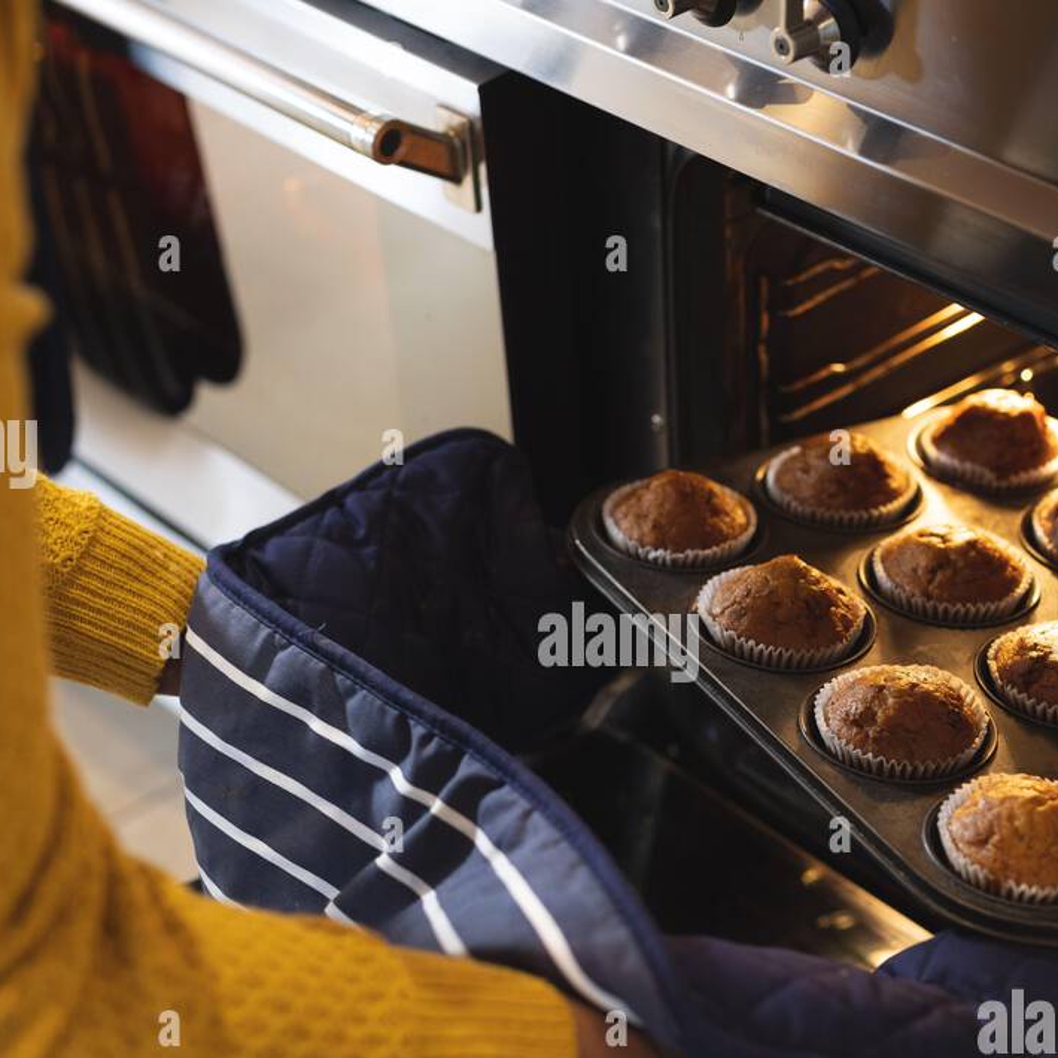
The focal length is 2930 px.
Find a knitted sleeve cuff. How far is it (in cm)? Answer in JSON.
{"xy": [109, 593], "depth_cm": 114.9}
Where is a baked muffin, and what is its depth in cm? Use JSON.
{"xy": [900, 721], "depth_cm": 112.7}
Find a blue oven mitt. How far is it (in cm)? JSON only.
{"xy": [507, 872], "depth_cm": 101.4}
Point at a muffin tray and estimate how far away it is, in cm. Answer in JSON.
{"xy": [1020, 739], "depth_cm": 114.9}
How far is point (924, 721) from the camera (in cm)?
113.0
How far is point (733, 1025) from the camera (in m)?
0.980
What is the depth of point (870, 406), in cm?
132.1
